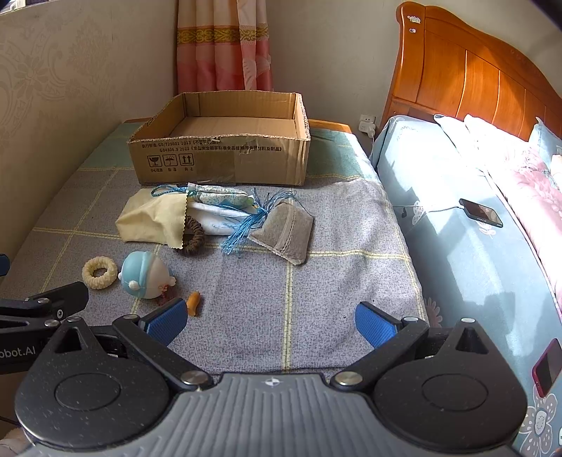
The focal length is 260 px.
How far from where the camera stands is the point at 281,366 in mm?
203

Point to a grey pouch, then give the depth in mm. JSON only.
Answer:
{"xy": [284, 230], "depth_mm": 280}

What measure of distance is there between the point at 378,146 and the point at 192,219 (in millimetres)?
1126

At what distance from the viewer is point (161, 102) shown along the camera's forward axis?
2.406 ft

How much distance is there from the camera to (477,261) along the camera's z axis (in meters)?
0.475

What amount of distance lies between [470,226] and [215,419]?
708 millimetres

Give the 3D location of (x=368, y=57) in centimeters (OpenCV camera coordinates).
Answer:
(46.9, -90.6, 99.1)

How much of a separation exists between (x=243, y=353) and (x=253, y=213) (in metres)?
0.153

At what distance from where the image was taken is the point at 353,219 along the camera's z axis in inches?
13.00

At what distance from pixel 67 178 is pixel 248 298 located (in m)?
0.442

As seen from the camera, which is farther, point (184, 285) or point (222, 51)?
point (222, 51)

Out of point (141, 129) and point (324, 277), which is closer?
point (324, 277)

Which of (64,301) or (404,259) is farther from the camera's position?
(404,259)

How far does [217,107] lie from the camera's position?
0.493 m

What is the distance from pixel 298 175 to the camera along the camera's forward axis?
34.7 centimetres

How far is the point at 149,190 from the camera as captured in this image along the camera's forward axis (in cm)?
33.4

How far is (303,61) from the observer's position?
1053 mm

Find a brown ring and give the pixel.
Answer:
[191,237]

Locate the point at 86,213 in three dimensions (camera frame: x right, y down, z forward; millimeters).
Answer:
(-278, -42, 316)

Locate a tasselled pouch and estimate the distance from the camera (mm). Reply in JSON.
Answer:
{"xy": [224, 200], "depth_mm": 291}
